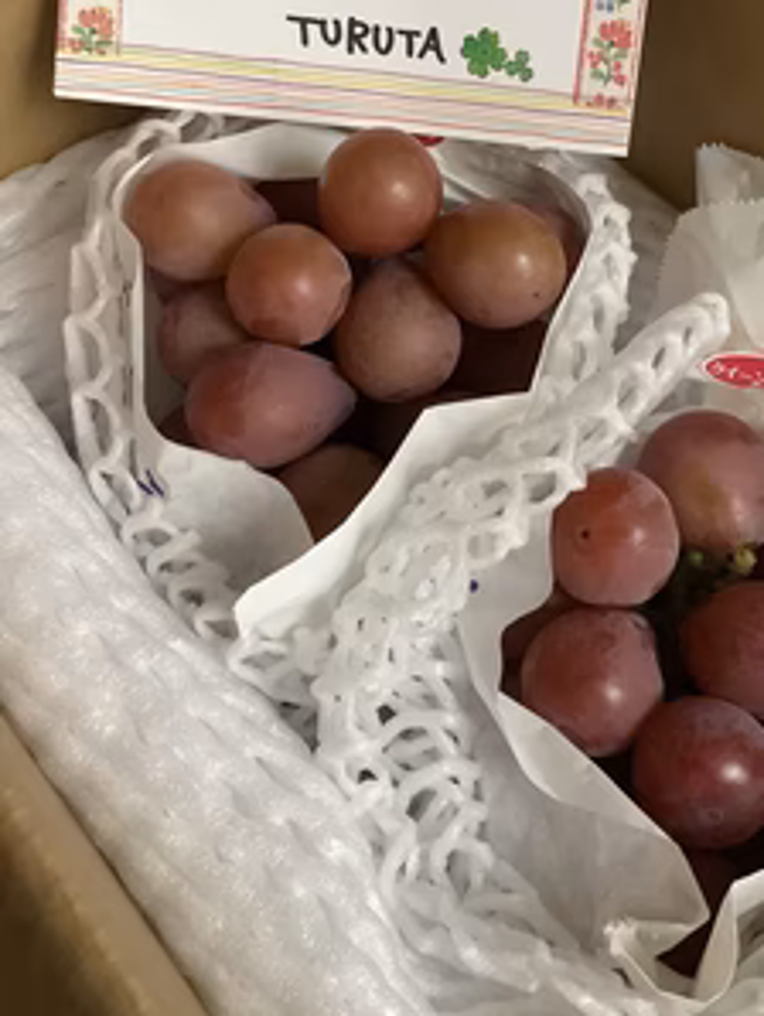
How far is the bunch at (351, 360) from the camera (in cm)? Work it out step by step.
Edges: (130, 232), (578, 232)
Actual size: about 12.0 cm
Apparent size = 578 - 130 = 448 px
Focal length: about 1220 px
Depth = focal length * actual size / apparent size = 1220 * 12.0 / 448 = 32.7 cm
